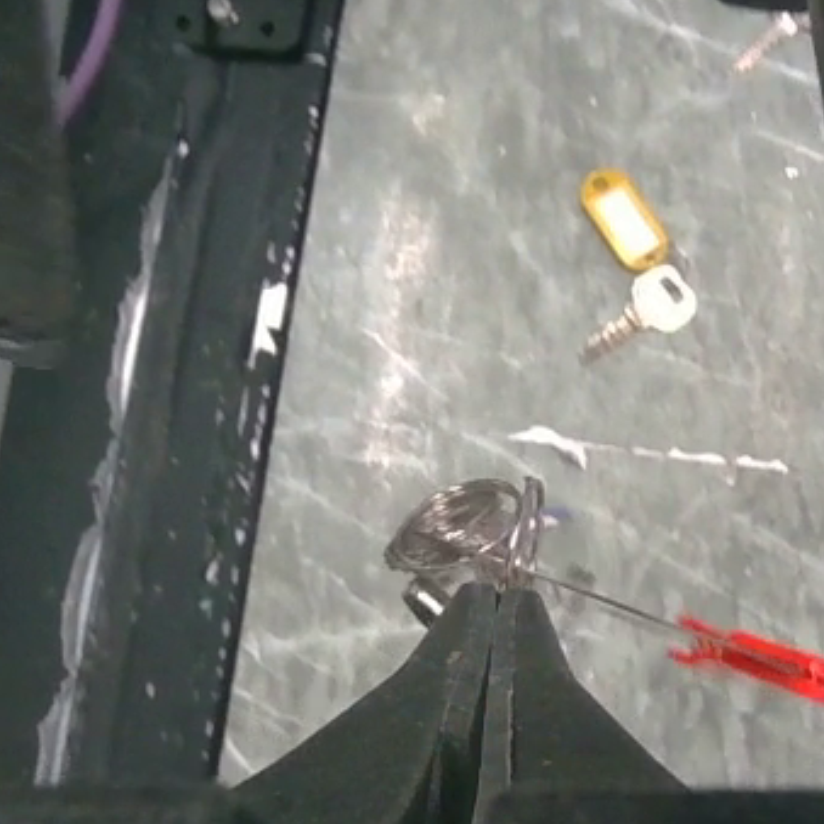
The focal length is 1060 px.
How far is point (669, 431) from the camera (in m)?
0.434
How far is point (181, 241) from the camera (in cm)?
46.3
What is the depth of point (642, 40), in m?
0.456
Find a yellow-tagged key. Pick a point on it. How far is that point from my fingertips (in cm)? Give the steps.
Where the fingertips would meet: pixel (495, 611), depth ≈ 14.9 cm
Yellow-tagged key: pixel (613, 205), depth ≈ 44.3 cm
Forward = object depth - fingertip depth = 44.3 - 14.9 = 29.4 cm
Right of the fingertips ≈ 3.8 cm
Down from the fingertips ≈ -13.3 cm
Total distance = √(forward² + right² + down²) = √(29.4² + 3.8² + (-13.3)²) = 32.5 cm
